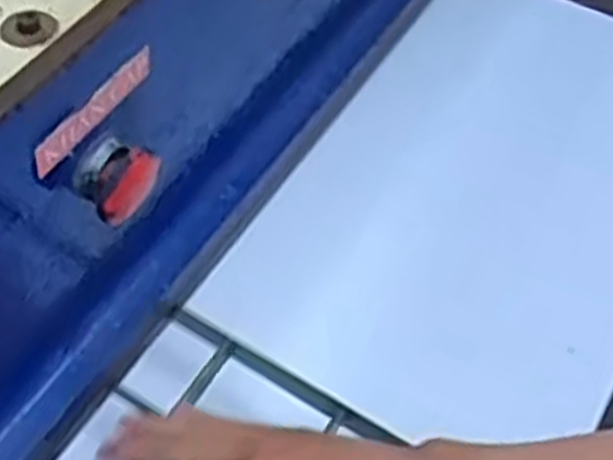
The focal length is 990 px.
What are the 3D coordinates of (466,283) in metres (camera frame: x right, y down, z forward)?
(0.189, 0.063, 1.218)

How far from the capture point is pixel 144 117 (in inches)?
18.81

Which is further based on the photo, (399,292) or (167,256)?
(399,292)

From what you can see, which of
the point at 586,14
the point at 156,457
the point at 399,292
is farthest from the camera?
the point at 399,292

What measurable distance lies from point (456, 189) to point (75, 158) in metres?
0.769

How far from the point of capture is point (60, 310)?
19.69 inches

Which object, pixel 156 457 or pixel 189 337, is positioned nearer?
pixel 156 457

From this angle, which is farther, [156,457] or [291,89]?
[291,89]

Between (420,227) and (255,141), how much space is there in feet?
1.937

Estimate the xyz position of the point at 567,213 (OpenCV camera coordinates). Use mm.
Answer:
(283, -19, 1125)

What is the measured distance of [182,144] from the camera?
538 millimetres

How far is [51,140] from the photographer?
0.410m

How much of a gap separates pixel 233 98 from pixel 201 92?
5.3 centimetres

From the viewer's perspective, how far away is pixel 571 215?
1122 millimetres

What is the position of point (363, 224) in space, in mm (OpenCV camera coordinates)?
(68, -8, 1214)

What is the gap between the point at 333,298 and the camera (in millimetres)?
1261

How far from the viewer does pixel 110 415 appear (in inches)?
23.93

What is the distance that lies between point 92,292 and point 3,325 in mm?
65

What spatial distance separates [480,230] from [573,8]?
1.021ft

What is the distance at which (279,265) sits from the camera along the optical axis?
1.247 metres

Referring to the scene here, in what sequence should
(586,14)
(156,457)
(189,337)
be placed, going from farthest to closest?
(586,14)
(189,337)
(156,457)

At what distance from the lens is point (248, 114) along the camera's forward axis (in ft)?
2.027

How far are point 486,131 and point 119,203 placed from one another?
28.36 inches
